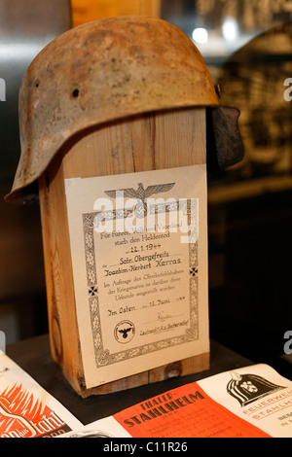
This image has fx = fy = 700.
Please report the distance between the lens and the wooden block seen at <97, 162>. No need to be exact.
approximately 93 centimeters
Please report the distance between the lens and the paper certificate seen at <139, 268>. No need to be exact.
approximately 98 centimeters
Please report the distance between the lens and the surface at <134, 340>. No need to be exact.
approximately 100 centimeters
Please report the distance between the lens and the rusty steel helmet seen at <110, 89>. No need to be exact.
approximately 86 centimeters
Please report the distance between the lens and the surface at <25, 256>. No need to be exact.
approximately 127 centimeters
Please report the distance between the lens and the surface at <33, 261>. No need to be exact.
approximately 128 centimeters
